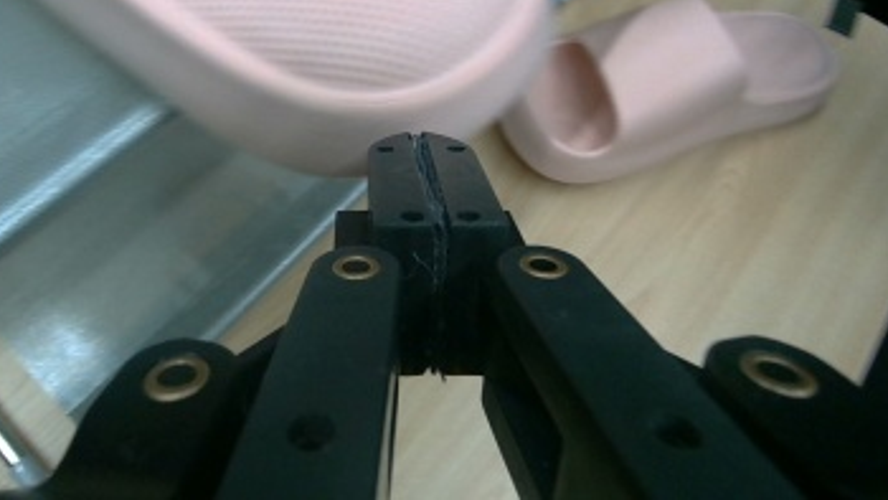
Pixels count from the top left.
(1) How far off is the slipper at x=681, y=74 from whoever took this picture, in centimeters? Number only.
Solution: 31.7
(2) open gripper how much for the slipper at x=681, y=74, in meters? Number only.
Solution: 0.092
